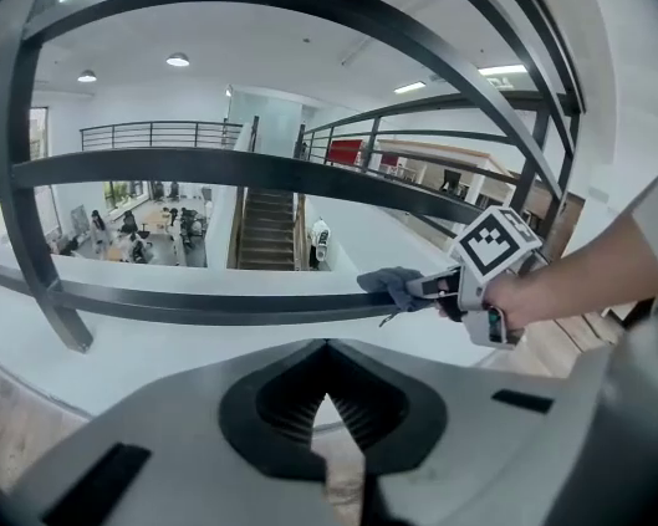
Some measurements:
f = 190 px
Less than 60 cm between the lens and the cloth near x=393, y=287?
yes
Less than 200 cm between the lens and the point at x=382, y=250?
yes
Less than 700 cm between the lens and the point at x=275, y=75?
yes
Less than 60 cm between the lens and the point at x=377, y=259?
no
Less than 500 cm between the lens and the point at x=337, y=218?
yes
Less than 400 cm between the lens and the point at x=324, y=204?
yes
